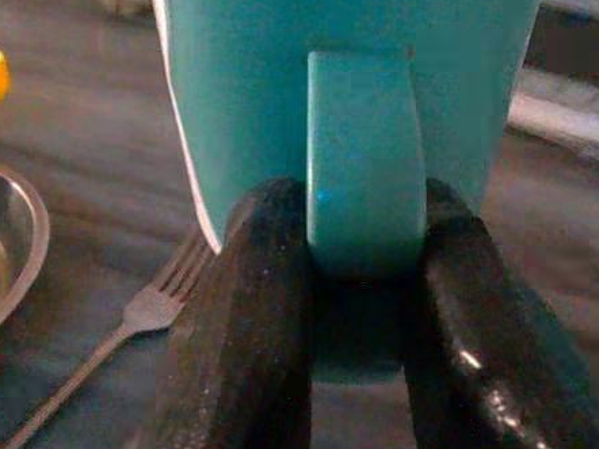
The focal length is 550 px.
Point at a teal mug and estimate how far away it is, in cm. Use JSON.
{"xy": [346, 11], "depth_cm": 7.7}
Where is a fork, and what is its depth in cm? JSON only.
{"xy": [153, 309], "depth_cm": 21.9}
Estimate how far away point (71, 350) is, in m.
0.201
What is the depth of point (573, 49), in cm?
36.1
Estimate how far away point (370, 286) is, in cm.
7.2
